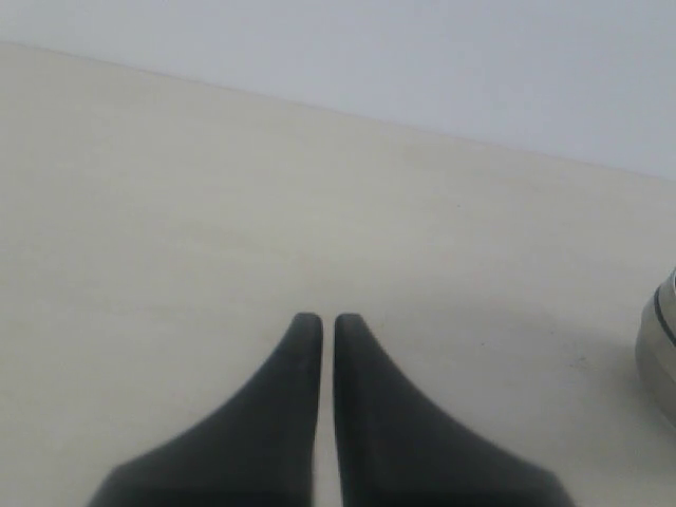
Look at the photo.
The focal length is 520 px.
Input: How far does the camera sit from the spot at <550, 400>? No need to be exact.
Output: The camera is separated from the spot at <550, 400> by 14 in.
Input: Can you tell me which is farther away, the spot at <74, 220> or the spot at <196, 124>?
Output: In terms of distance to the camera, between the spot at <74, 220> and the spot at <196, 124> the larger belongs to the spot at <196, 124>.
Input: Tell me the distance from the camera to the spot at <444, 255>. No need to be exact.
Output: The distance between the lens and the spot at <444, 255> is 19 in.
